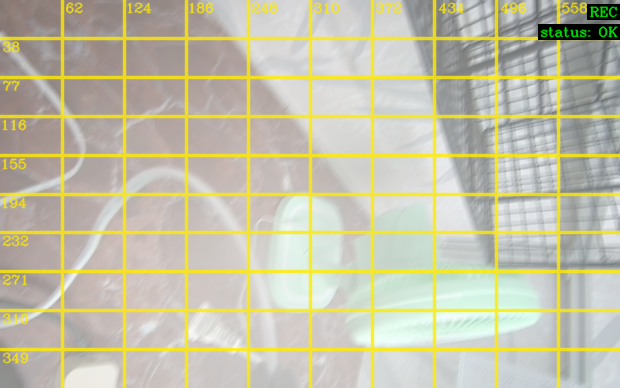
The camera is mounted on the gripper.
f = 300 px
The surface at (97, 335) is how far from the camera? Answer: 26.9 cm
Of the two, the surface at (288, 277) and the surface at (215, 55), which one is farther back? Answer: the surface at (288, 277)
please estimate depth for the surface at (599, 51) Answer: 33.8 cm
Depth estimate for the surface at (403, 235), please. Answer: 41.9 cm
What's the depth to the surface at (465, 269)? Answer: 32.6 cm
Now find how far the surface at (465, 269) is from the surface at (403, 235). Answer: 10.1 cm
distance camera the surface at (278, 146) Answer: 50.0 cm
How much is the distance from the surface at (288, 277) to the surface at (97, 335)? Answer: 27.6 cm
